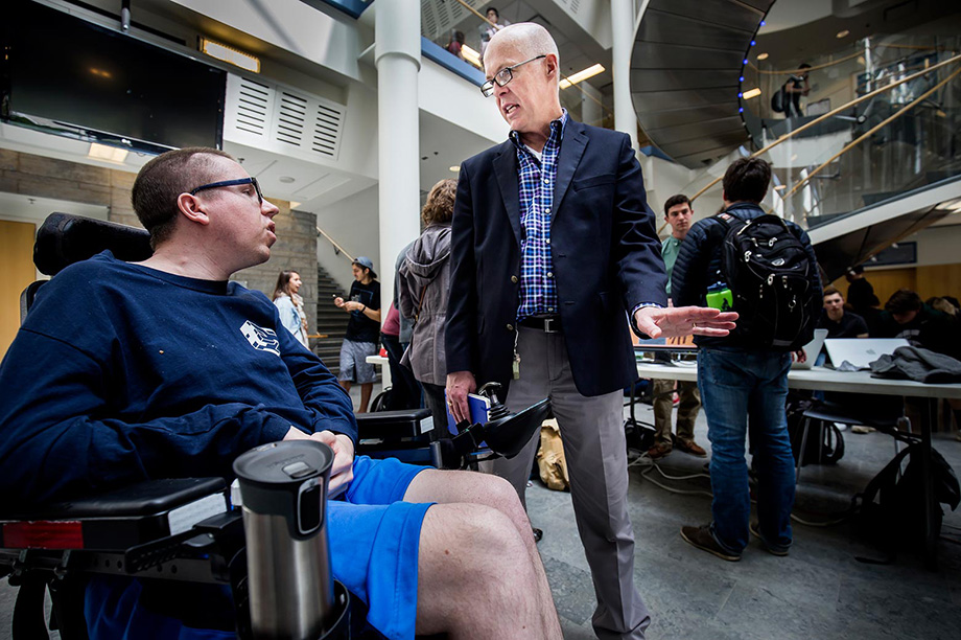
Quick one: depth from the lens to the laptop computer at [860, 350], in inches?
90.7
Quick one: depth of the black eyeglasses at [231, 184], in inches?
45.7
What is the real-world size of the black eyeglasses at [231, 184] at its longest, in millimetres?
151
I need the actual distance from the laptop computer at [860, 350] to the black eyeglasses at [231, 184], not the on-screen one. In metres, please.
2.534
